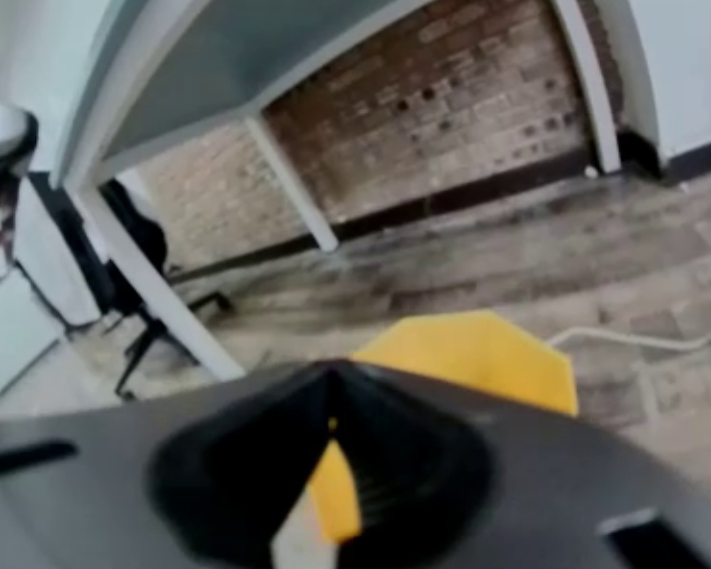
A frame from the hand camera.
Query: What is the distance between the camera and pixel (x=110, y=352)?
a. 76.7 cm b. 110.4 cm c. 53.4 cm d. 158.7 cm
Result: d
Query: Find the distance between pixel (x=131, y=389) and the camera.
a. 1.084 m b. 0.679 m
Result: a
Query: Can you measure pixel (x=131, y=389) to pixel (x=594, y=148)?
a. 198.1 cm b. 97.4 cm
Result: a
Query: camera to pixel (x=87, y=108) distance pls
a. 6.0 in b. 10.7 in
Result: b
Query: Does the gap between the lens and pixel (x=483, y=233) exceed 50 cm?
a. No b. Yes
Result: b
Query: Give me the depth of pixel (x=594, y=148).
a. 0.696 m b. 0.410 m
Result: a
